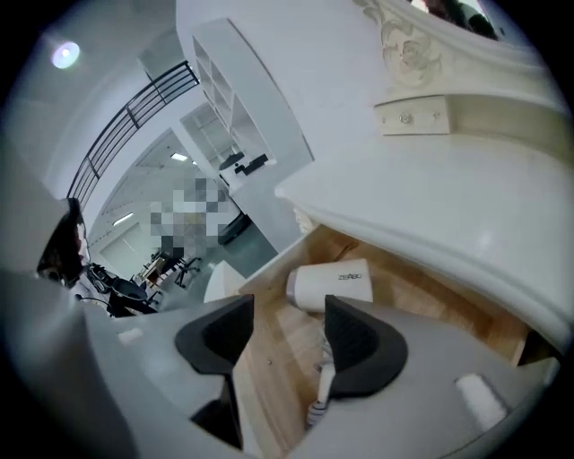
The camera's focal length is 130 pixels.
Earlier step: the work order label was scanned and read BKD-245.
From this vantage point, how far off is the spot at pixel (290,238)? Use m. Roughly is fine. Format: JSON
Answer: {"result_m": 1.1}
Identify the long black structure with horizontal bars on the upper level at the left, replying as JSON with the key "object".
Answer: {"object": "railing"}
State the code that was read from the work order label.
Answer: The work order label read BKD-245.
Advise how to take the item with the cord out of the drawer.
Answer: Grip it firmly by its body or handle and lift it slowly so the cord doesn't snag on the drawer.
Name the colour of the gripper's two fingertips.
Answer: Black
